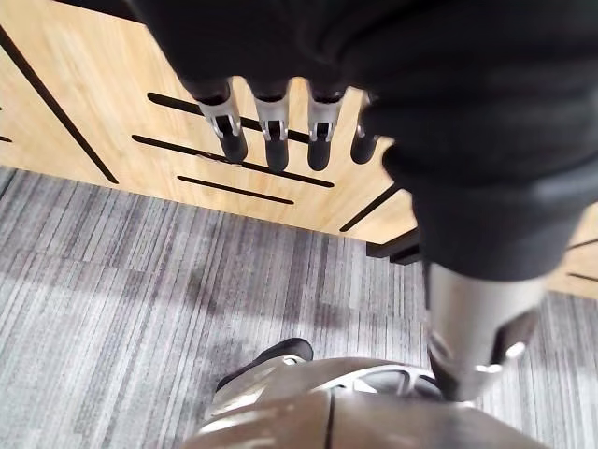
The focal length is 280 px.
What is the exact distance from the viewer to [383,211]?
52.2cm

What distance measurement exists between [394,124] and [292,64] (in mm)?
37

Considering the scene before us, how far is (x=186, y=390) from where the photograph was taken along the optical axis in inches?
22.74

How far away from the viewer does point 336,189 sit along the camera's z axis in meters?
0.472

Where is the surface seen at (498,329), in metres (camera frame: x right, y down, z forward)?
(0.050, 0.025, 0.074)

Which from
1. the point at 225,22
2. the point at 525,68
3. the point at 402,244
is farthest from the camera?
the point at 402,244

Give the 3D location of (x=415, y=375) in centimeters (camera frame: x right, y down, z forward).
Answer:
(4.8, 6.2, 12.4)

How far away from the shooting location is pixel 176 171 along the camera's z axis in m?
0.499

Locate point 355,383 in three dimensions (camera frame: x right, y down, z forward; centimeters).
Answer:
(2.2, 6.9, 13.0)

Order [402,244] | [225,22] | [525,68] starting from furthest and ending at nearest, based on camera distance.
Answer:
[402,244] → [225,22] → [525,68]

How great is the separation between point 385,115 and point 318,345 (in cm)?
66.8

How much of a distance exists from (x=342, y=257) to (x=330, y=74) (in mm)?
680

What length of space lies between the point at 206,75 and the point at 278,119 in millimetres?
64

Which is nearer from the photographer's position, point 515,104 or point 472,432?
point 515,104

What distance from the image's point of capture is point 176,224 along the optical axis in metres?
0.687

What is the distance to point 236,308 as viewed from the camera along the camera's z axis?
652 mm

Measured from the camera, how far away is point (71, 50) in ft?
0.968

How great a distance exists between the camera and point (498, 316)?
72 mm

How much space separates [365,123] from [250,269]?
0.646 meters

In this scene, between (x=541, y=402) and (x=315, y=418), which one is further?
(x=541, y=402)

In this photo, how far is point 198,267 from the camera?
66.5cm

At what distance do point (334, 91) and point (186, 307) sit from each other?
0.625 metres

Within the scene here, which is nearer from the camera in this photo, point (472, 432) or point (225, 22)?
point (225, 22)
